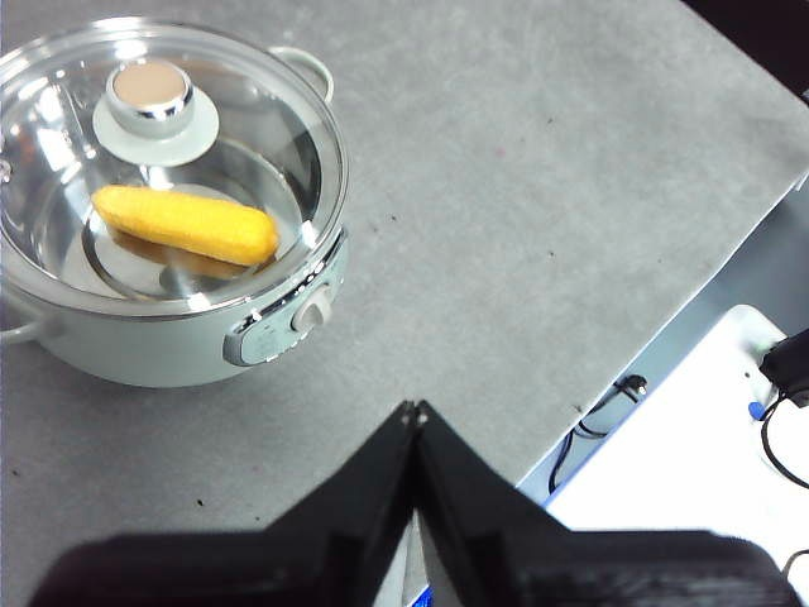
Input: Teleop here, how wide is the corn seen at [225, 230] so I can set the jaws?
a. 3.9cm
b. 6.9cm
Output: a.
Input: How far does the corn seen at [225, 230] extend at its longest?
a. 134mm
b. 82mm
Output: a.
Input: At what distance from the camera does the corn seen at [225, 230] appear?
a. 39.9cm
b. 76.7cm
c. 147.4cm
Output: a.
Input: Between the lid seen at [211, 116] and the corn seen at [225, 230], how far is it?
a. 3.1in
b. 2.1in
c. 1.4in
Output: a.
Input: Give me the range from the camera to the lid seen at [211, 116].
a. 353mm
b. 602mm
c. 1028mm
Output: a.
